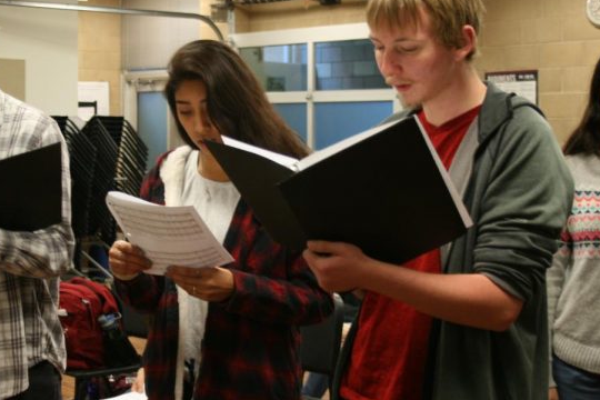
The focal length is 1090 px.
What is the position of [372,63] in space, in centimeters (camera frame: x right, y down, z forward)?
(68, -127, 1017)

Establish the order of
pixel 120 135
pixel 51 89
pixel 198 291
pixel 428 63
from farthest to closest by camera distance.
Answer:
pixel 51 89
pixel 120 135
pixel 198 291
pixel 428 63

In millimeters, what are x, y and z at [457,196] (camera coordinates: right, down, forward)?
(210, -5, 1470)

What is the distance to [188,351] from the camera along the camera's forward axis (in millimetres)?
2189

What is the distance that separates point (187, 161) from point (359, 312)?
634 millimetres

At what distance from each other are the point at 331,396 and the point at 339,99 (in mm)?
8525

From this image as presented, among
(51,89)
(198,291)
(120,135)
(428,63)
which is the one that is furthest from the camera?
(51,89)

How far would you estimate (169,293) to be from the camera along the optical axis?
2232 millimetres

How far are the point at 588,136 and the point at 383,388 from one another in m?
1.41

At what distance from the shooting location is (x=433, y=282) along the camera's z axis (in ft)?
5.11

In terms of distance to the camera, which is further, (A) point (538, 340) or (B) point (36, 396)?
(B) point (36, 396)

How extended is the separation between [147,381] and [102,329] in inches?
73.2

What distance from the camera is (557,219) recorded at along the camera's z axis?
5.34 feet

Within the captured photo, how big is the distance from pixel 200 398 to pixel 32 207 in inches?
19.8

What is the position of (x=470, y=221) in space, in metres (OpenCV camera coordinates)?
(0.23, 0.03, 1.51)

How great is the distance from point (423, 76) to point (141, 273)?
800 millimetres

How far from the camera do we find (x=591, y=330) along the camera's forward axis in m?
2.82

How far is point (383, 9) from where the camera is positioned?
1.71 m

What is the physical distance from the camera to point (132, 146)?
8044 mm

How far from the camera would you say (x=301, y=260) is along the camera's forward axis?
7.15 ft

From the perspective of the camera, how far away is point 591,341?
9.24 ft

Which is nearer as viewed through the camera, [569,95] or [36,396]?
[36,396]

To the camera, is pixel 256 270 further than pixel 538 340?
Yes
